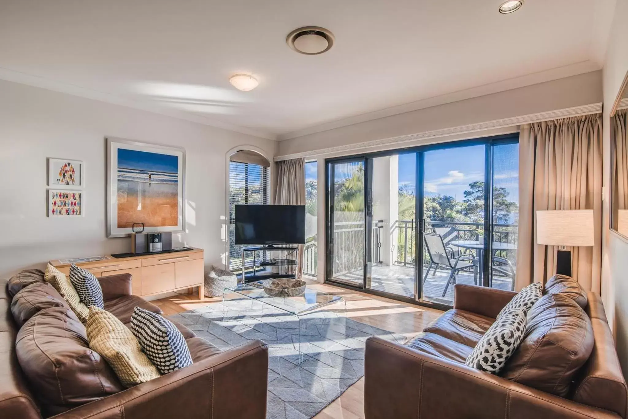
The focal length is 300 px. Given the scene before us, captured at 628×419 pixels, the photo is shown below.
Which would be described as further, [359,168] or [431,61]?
[359,168]

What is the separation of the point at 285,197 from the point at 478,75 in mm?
3330

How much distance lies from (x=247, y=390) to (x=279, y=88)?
2871 mm

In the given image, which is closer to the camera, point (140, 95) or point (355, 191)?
point (140, 95)

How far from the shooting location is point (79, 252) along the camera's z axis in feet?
11.1

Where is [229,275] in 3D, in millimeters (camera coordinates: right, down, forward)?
(-1229, 960, 4320)

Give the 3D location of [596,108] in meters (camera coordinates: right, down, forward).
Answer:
(2.47, -0.88, 2.61)

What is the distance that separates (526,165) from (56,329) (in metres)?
3.75

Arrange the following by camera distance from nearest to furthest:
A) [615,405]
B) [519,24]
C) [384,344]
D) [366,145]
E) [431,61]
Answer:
1. [615,405]
2. [384,344]
3. [519,24]
4. [431,61]
5. [366,145]

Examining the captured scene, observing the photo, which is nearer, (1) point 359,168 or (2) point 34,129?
(2) point 34,129

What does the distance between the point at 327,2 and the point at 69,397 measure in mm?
2306

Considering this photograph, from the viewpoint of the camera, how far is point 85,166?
3385 mm

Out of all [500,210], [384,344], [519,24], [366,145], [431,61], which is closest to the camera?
[384,344]

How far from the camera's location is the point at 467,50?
2465mm

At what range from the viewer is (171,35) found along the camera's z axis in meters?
2.26

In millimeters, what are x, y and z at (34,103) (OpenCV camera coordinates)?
(-2885, -1088, 3072)

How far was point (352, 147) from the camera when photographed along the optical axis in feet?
14.2

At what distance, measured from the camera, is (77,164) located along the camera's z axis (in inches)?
131

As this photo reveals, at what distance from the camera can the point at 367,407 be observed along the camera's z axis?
60.7 inches

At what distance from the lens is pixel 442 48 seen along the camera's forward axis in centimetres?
242

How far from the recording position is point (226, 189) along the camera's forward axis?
471cm

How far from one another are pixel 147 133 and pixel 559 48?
4426 millimetres

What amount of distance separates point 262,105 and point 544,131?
122 inches
